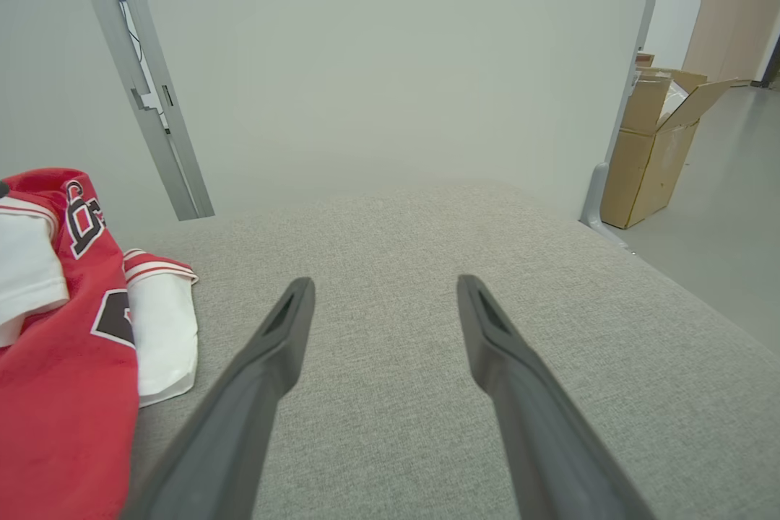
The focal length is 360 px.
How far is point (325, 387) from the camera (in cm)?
22.8
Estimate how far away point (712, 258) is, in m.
0.97
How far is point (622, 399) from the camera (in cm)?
21.2
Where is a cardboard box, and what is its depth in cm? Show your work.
Position in the image: (656, 136)
Opposite edges: (634, 224), (688, 72)
Size in the image = √((688 - 634)² + (224 - 72)²) = 161 px
Actual size ≈ 45.0 cm
Depth = focal length × actual size / size in the image = 360 × 45.0 / 161 = 100.6 cm
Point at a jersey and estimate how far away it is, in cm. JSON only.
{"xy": [23, 414], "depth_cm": 17.3}
